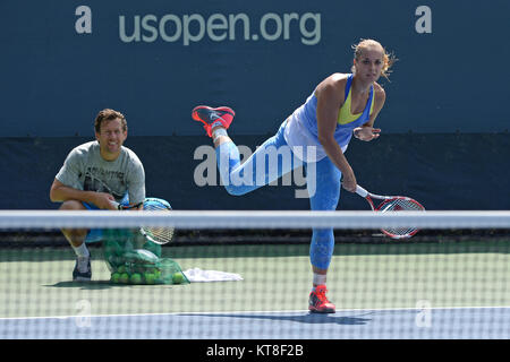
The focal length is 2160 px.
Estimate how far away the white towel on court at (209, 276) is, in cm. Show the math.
Edges: (184, 275), (240, 275)
Physical span ~ 32.5 cm
Span in pixels = 240 - 184 = 56 px
Distance from the camera = focal length * physical span / span in pixels = 2160 * 32.5 / 56 = 1253.6 cm
